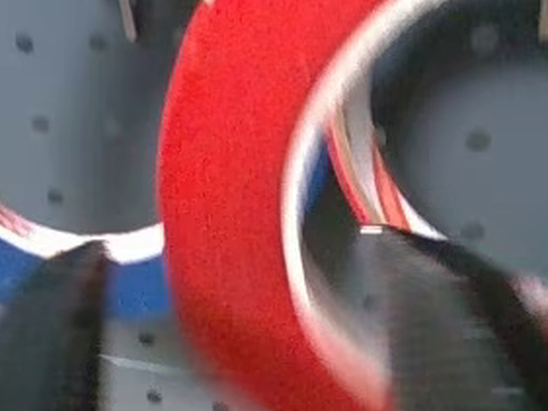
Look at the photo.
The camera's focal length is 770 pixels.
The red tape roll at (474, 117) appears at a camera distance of 181 millimetres.
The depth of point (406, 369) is 97 millimetres.
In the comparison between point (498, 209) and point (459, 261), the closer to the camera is point (459, 261).
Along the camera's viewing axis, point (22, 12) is 204 millimetres out.
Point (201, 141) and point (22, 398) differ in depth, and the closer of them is point (22, 398).
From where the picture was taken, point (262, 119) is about 134 millimetres away.
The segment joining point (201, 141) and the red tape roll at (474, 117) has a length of 73 millimetres.
